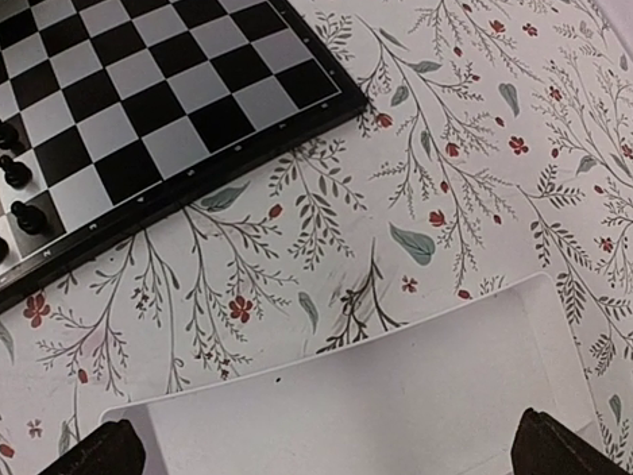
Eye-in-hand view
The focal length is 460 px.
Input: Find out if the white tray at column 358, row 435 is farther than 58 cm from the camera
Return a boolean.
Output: False
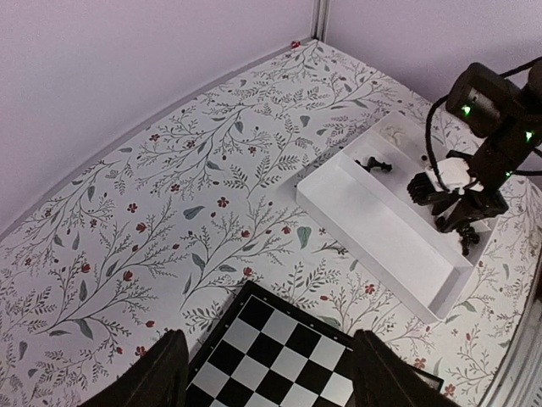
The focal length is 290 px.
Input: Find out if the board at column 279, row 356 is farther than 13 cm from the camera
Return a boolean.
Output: True
